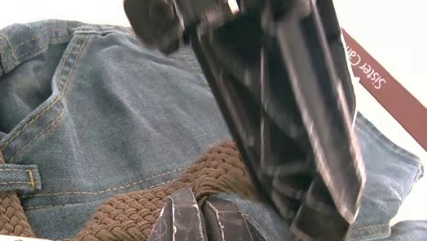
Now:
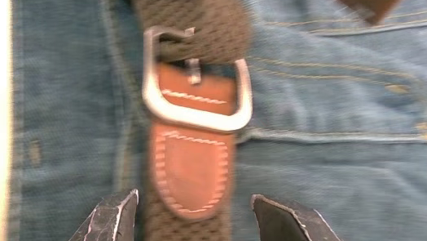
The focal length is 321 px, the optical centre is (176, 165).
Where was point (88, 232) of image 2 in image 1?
on the gripper
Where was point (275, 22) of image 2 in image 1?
[108, 191]
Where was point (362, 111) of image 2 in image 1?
out of view
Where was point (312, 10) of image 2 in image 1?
[146, 168]
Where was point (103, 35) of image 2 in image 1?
out of view
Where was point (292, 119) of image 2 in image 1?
out of view
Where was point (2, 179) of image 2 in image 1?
out of view
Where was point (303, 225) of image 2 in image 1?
on the gripper
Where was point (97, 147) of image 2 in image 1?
out of view
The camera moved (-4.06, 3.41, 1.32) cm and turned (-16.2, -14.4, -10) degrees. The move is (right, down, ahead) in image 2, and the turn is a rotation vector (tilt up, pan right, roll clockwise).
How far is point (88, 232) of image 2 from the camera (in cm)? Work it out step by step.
Same point in image 1: it moves with the camera, so can't triangulate
Depth by eye: about 7.1 cm
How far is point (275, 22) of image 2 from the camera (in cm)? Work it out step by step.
Same point in image 1: (108, 191)
Lens distortion: small
With the camera's turn undone = (108, 191) rotated by (16.2, 14.4, 10) degrees = (194, 94)
Shift in x = 194 - 275 = -81 px
Pixels from centre = 194 - 176 = 18 px
Depth = (focal length * move right - pixels from centre * move ahead) / shift = (321 * (-4.06) - 18 * 1.32) / (-81) = (-1303.26 - 23.76) / (-81) = -1327.02 / (-81) = 16.4 cm
